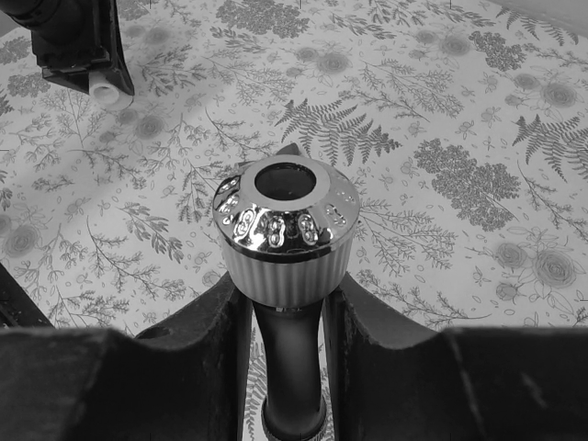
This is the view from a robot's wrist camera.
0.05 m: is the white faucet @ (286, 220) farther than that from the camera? yes
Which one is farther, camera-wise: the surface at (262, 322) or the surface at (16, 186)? the surface at (16, 186)
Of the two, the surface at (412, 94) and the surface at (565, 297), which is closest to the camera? the surface at (565, 297)
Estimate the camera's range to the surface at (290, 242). around 0.082 m
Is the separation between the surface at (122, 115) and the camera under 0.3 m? no
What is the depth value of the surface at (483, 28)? around 0.507 m
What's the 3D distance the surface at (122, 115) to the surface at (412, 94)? around 0.387 m
